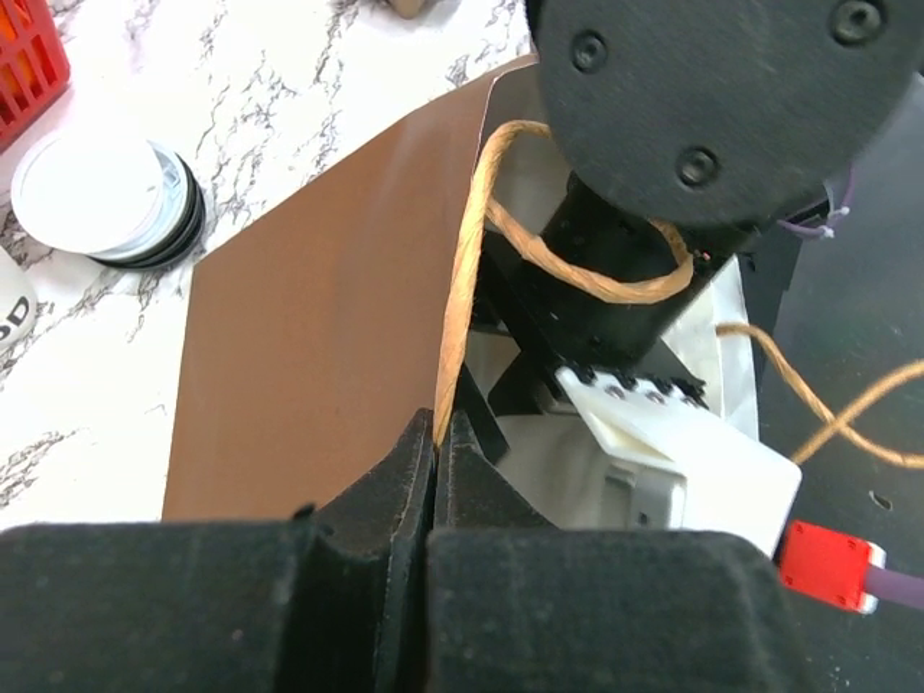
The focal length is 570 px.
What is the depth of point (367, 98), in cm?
49.0
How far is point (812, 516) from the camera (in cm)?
46.2
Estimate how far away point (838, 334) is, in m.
0.524
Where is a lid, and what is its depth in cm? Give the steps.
Pixel: (88, 186)
Edge pixels: (12, 191), (162, 191)
Size in pixels = 162 - 12 = 150 px
Physical size ≈ 9.2 cm
Depth = focal length * physical size / size in pixels = 570 * 9.2 / 150 = 35.0 cm
